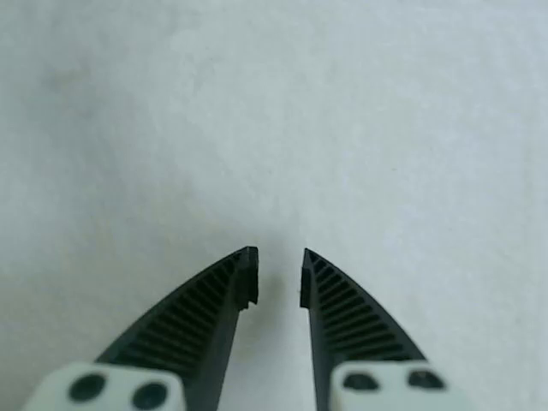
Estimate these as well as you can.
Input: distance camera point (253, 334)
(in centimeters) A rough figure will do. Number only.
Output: 14
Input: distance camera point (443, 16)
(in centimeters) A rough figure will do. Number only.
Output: 15
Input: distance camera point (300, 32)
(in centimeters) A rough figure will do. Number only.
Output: 15
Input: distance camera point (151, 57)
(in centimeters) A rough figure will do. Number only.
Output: 15
